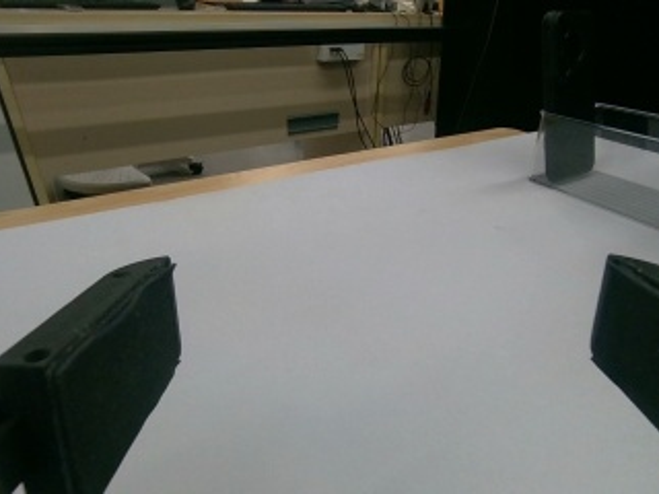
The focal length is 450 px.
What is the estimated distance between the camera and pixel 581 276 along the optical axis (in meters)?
0.311

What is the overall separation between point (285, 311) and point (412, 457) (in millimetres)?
119

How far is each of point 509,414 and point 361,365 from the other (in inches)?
2.94

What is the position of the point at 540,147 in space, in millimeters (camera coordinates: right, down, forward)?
(217, -103, 454)

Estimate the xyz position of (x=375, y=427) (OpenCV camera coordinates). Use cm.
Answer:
(2.1, 8.1, 20.0)

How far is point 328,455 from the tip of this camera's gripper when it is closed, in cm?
11.0

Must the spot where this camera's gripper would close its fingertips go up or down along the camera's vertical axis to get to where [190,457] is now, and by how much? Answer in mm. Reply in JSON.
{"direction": "down", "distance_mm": 80}

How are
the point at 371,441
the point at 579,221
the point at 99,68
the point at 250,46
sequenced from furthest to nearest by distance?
the point at 99,68 → the point at 250,46 → the point at 579,221 → the point at 371,441

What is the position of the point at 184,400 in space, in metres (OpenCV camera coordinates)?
(-0.069, 0.073, 0.214)

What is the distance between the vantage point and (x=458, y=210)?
0.408 meters

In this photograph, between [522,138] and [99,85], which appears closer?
[522,138]

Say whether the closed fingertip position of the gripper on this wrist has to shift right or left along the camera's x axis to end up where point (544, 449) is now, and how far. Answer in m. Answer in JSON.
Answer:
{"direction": "right", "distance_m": 0.081}

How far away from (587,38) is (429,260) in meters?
0.313

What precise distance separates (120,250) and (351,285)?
0.178 meters

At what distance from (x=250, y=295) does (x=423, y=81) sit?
172.3 cm

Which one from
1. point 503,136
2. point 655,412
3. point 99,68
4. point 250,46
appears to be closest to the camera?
point 655,412

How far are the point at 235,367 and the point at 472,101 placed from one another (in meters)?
1.508

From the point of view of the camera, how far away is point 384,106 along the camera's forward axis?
1.762 meters

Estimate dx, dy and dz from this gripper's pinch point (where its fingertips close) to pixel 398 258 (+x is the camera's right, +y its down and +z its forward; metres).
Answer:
(0.040, 0.001, 0.219)

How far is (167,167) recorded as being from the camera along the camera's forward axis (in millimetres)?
1971

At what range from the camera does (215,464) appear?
0.184 m

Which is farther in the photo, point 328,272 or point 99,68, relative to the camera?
point 99,68

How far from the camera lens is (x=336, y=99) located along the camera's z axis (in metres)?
1.647

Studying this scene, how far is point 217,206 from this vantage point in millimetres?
411

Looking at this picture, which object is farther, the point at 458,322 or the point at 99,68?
the point at 99,68

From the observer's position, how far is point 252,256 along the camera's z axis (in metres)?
0.333

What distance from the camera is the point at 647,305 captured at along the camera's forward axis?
78 millimetres
